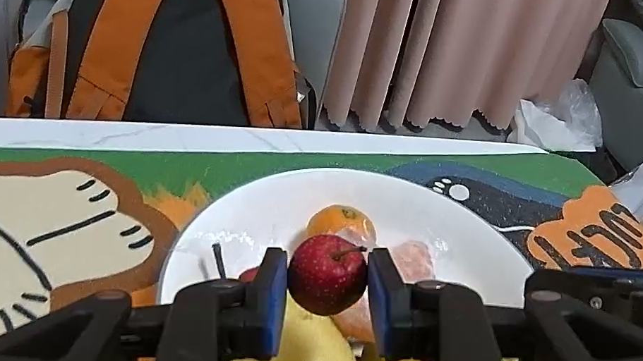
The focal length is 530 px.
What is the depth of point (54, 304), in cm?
24.0
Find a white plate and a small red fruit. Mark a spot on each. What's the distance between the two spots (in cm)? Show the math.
White plate: at (270, 211), depth ≈ 29.0 cm
Small red fruit: at (329, 265), depth ≈ 13.4 cm
Difference across the image ≈ 3.4 cm
Depth difference = 29.0 - 13.4 = 15.6 cm
Straight-line distance = √(difference across the image² + depth difference²) = √(3.4² + 15.6²) = 16.0 cm
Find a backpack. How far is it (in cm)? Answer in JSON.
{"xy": [152, 29], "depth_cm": 56.9}
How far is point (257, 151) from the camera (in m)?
0.386
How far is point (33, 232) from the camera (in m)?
0.275
